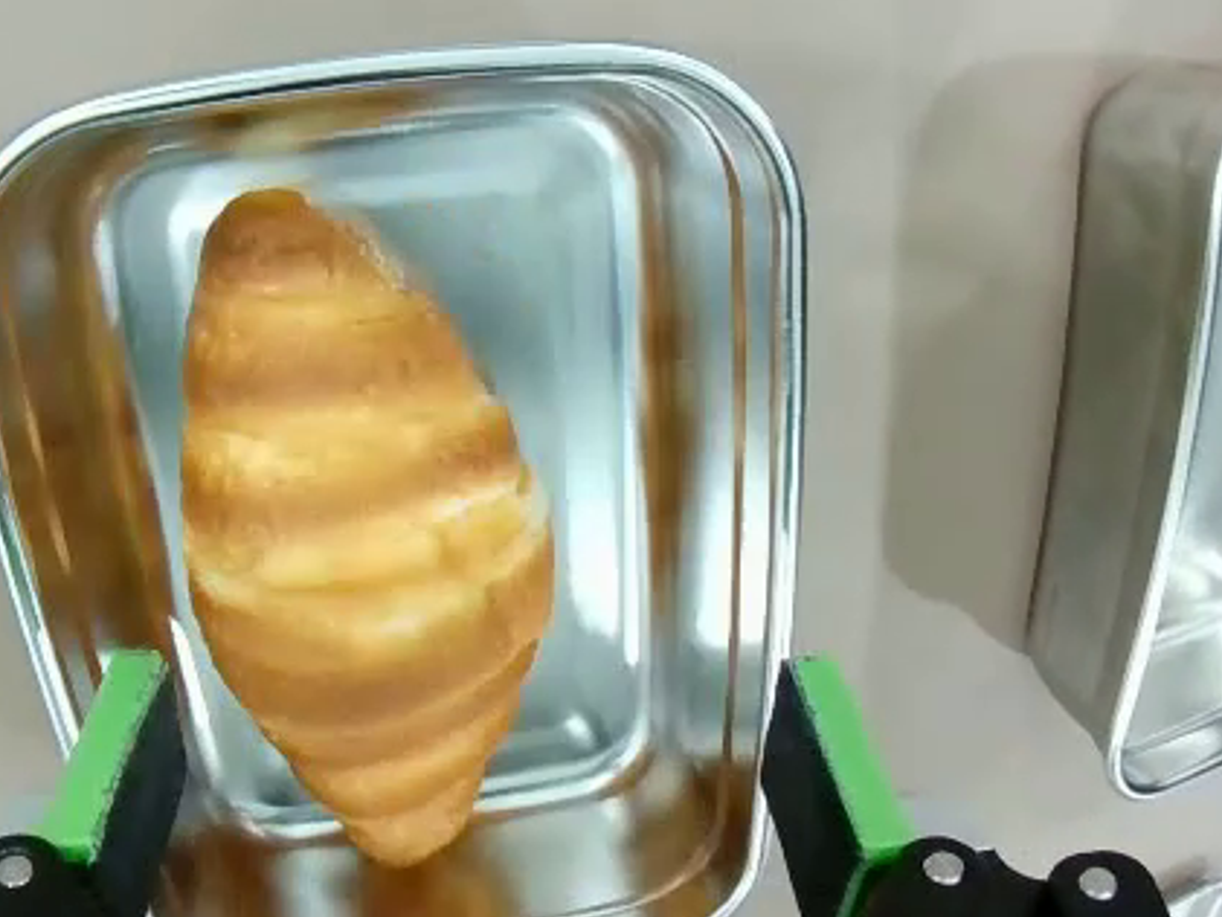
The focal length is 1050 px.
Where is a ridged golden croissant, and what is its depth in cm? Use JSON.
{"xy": [364, 567], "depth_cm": 17.3}
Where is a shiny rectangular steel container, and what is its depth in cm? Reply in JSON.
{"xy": [567, 230], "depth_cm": 20.1}
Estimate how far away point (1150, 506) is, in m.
0.19
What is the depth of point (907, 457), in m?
0.23
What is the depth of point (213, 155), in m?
0.19
